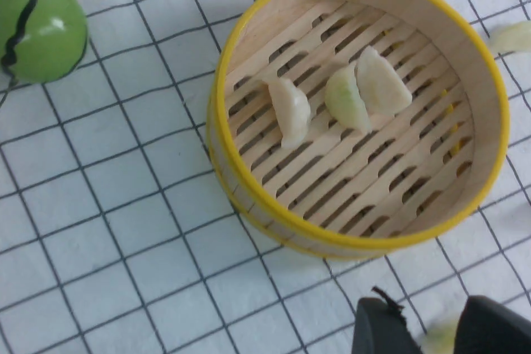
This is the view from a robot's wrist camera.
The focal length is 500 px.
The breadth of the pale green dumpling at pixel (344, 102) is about 0.03 m.
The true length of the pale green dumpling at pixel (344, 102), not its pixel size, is 0.05 m.
